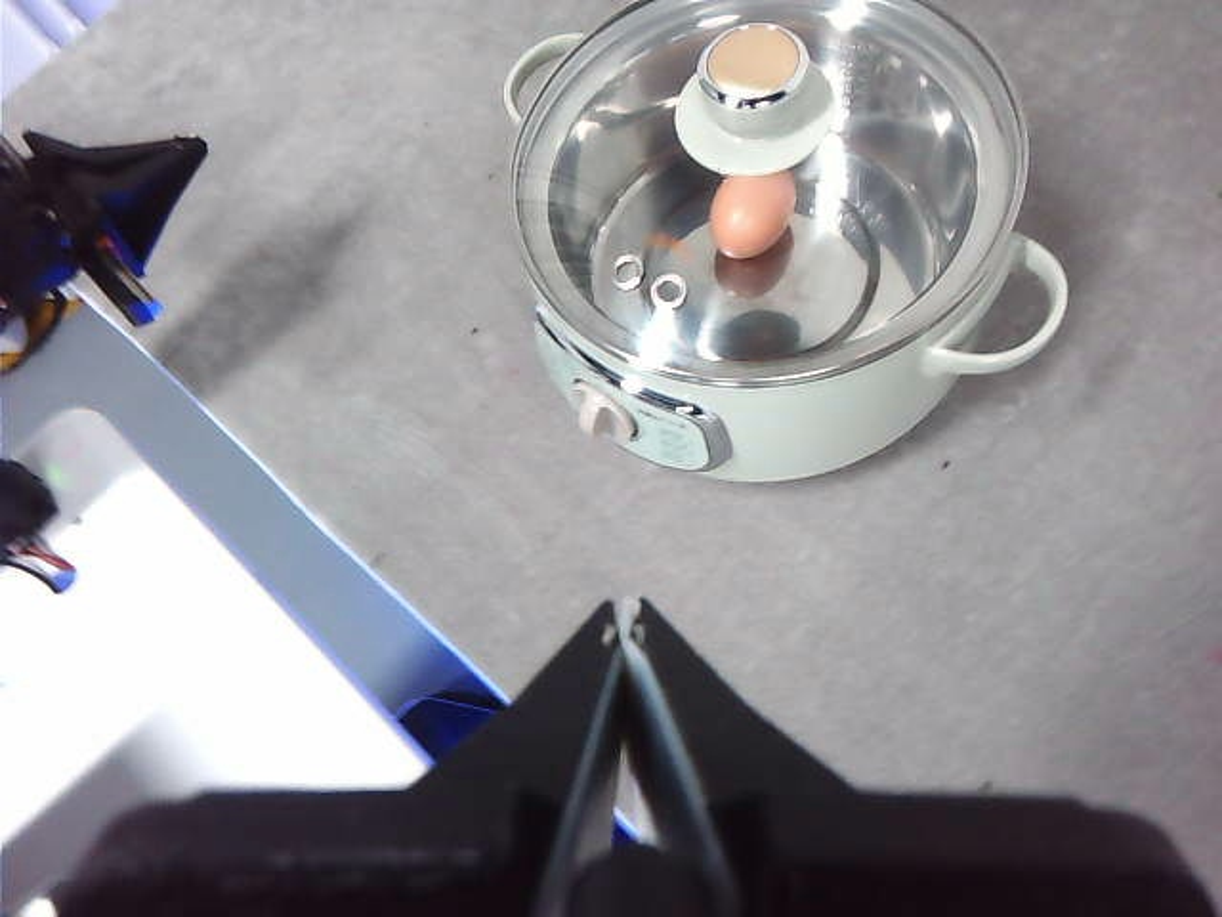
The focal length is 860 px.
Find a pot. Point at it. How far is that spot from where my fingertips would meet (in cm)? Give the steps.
Where the fingertips would meet: at (625, 621), depth ≈ 13.4 cm
Pot: at (821, 421), depth ≈ 39.3 cm
Forward = object depth - fingertip depth = 39.3 - 13.4 = 25.9 cm
Right of the fingertips ≈ 9.0 cm
Down from the fingertips ≈ -4.2 cm
Distance = sqrt(forward^2 + right^2 + down^2) = sqrt(25.9^2 + 9.0^2 + (-4.2)^2) = 27.7 cm
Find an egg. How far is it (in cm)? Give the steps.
Pixel: (753, 214)
Edges: (709, 220), (793, 213)
Apparent size = sqrt((793 - 709)^2 + (220 - 213)^2) = 84 px
Physical size ≈ 4.5 cm
Distance from the camera = focal length * physical size / apparent size = 860 * 4.5 / 84 = 46.1 cm
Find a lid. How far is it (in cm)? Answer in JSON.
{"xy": [858, 170], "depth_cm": 48.0}
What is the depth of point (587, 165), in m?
0.47
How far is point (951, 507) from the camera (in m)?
0.47
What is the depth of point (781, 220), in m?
0.47
